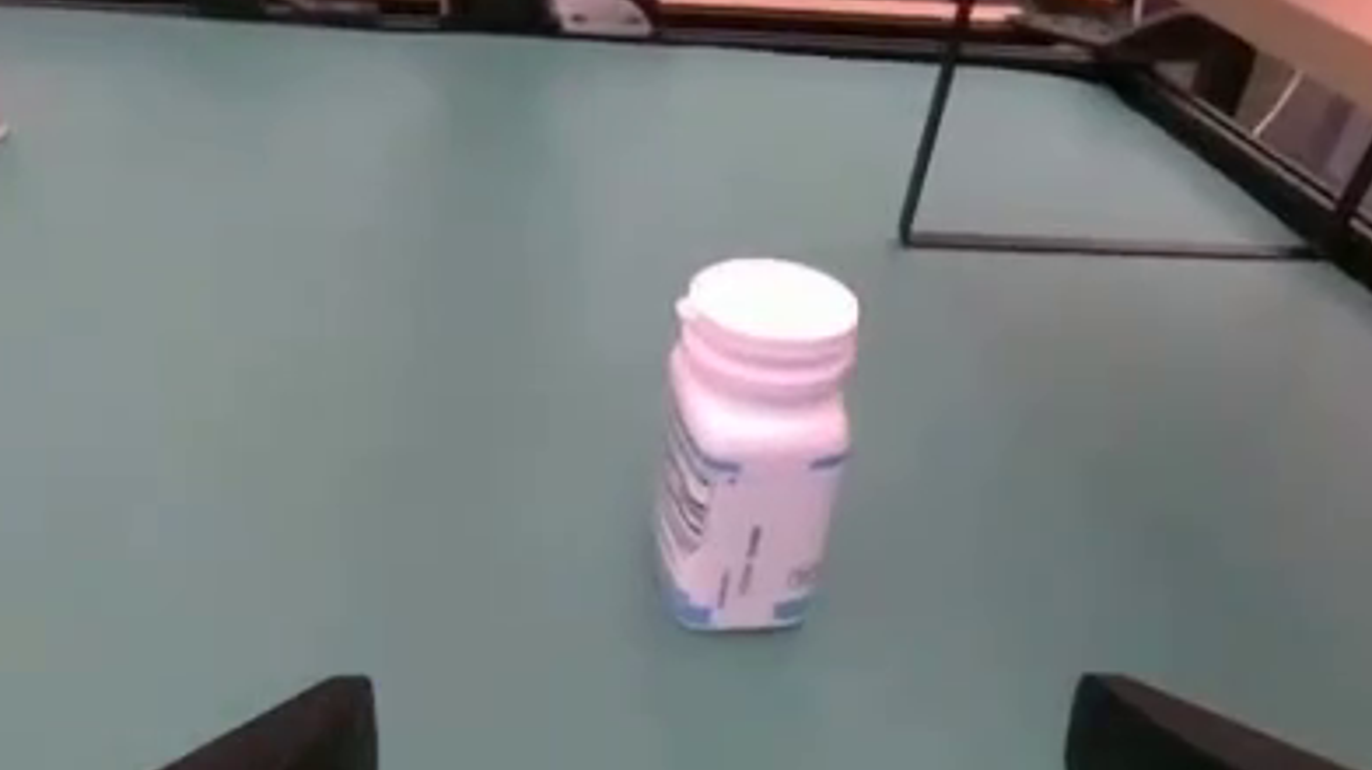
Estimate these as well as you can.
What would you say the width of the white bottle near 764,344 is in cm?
4.1
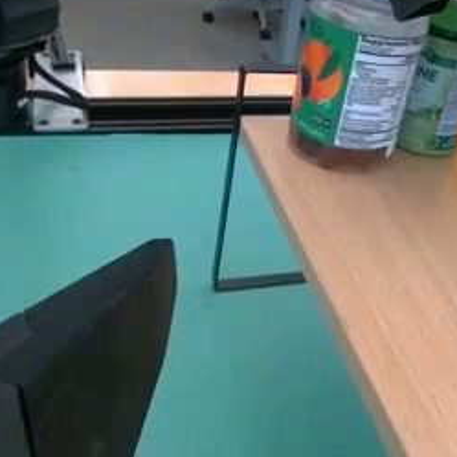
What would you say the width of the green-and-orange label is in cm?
5.7
